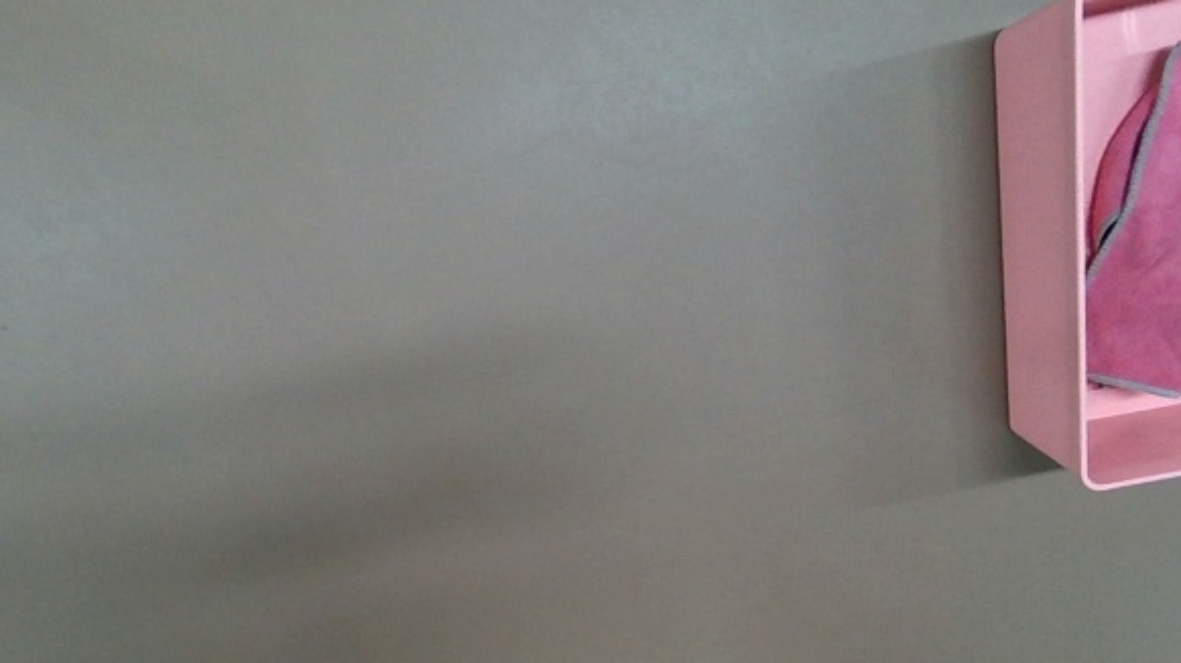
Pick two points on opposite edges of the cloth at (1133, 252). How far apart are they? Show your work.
True span ≈ 20.5 cm
Opposite edges: (1133, 106), (1133, 389)
Span in the image = 389 - 106 = 283 px
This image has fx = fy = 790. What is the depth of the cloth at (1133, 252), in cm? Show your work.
Depth = focal length · true span / span in the image = 790 · 20.5 / 283 = 57.2 cm
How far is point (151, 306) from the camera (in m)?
0.59
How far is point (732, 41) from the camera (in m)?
0.54
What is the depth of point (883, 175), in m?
0.57
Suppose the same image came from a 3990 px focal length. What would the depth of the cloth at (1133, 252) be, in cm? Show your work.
Depth = focal length · true span / span in the image = 3990 · 20.5 / 283 = 289.0 cm
